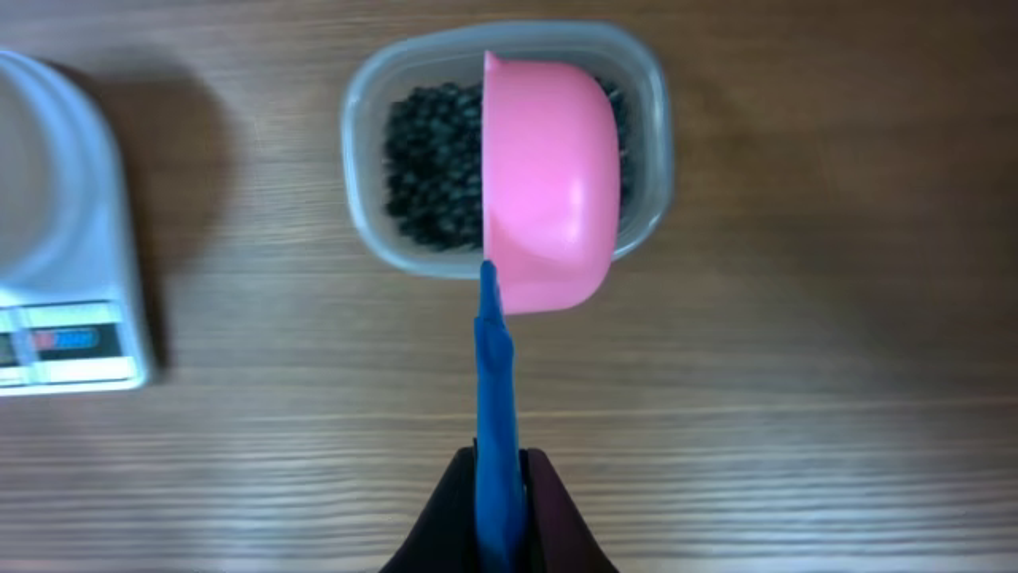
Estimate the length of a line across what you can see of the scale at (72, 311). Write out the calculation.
Actual span ≈ 19.5 cm
Opposite edges: (76, 88), (76, 390)
Apparent span = 390 - 88 = 302 px
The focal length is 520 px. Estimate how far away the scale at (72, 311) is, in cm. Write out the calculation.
Distance from the camera = focal length · actual span / apparent span = 520 · 19.5 / 302 = 33.6 cm
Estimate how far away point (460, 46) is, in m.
0.250
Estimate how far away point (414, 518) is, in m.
0.355
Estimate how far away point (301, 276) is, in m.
0.340
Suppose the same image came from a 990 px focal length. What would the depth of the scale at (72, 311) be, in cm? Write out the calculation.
Distance from the camera = focal length · actual span / apparent span = 990 · 19.5 / 302 = 63.9 cm
